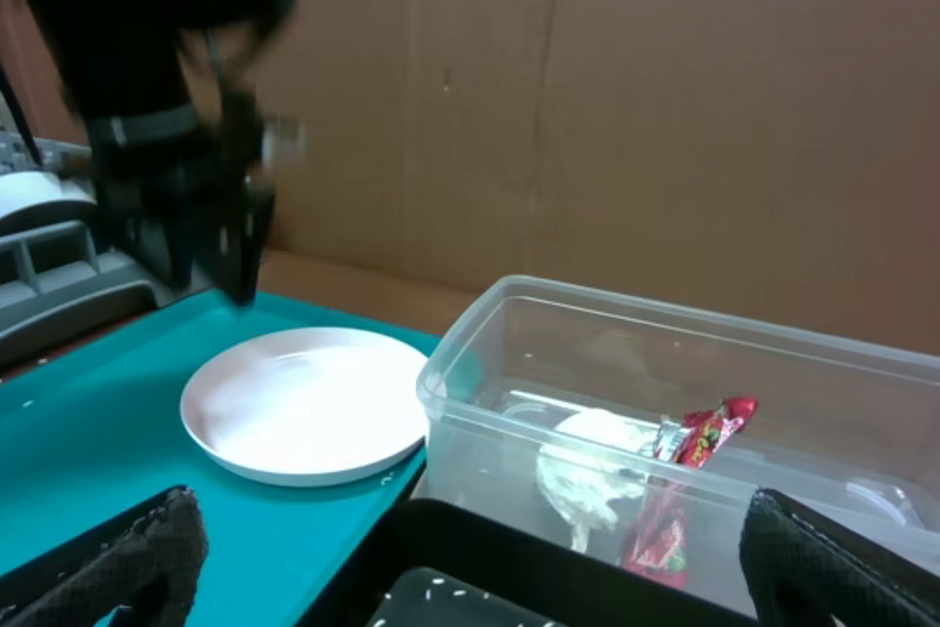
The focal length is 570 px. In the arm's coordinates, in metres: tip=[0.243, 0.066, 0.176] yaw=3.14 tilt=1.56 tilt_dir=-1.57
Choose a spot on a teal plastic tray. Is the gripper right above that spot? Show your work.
Teal plastic tray: at (67, 443)
Going straight down, the gripper lands: below the picture
Error right in the picture ≈ -0.255 m
Error up in the picture ≈ 0.227 m
Picture right, in the arm's axes = (cos(yaw), sin(yaw)) = (cos(3.14), sin(3.14)) = (-1.000, 0.002)
Picture up, in the arm's axes = (-sin(yaw), cos(yaw)) = (-0.002, -1.000)
Move = error right * picture right + error up * picture up = -0.255 * (-1.000, 0.002) + 0.227 * (-0.002, -1.000) = (0.255, -0.228) m
New position = tip + move = (0.243, 0.066) + (0.255, -0.228) = (0.498, -0.162) m
Length of the move = sqrt(0.255^2 + (-0.228)^2) = 0.342 m
Lined up (within 0.02 m)? 0.342 >= 0.02, so no
